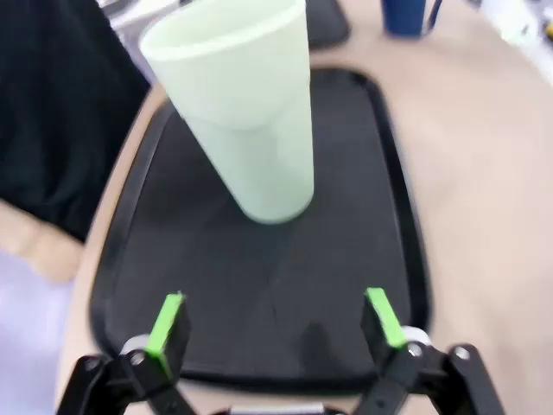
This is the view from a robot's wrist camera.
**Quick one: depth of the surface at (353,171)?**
0.258 m

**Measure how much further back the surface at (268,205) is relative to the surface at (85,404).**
0.162 m

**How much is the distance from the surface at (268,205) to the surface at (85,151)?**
0.267 m

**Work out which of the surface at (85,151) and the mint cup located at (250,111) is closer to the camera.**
the mint cup located at (250,111)

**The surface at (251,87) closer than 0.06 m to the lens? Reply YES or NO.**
NO

